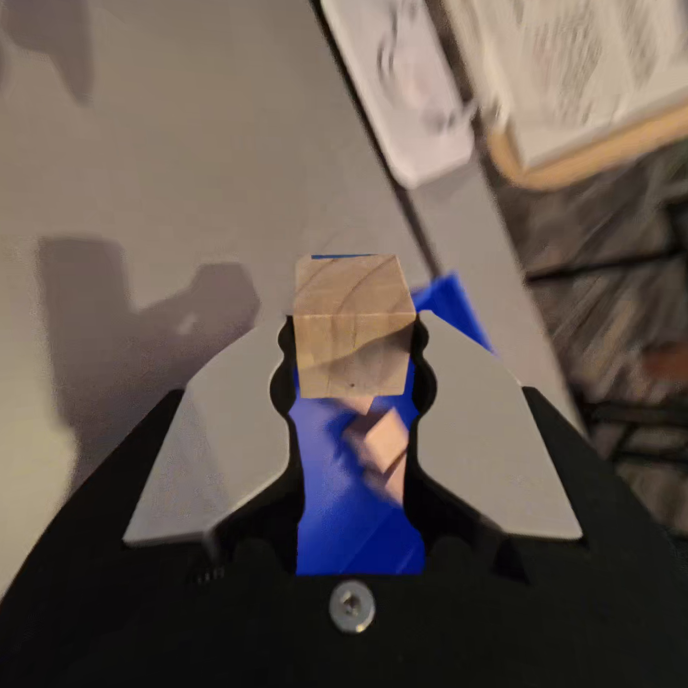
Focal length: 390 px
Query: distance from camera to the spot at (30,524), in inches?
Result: About 9.8 inches.
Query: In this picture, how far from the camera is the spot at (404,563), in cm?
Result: About 34.0 centimeters.
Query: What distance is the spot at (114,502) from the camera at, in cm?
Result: About 6.9 centimeters.
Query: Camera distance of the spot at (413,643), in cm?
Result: About 4.7 centimeters.
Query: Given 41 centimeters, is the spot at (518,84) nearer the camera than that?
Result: Yes.
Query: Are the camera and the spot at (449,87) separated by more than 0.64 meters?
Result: No.
